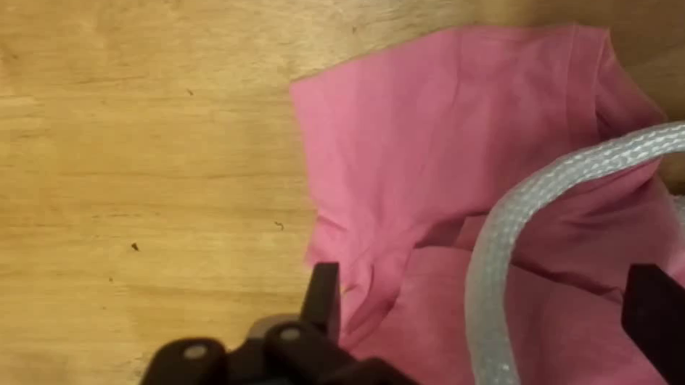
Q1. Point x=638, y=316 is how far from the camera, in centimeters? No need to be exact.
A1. The depth is 14 centimeters.

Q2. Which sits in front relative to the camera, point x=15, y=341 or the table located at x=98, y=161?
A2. The table located at x=98, y=161 is the nearer one.

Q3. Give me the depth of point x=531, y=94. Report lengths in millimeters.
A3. About 233 millimeters from the camera.

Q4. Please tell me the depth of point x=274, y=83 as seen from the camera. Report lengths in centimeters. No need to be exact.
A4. I'd estimate 26 centimeters.

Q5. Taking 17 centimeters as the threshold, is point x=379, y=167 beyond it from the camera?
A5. yes

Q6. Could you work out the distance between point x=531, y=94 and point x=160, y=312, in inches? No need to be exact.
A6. Estimated: 9 inches.

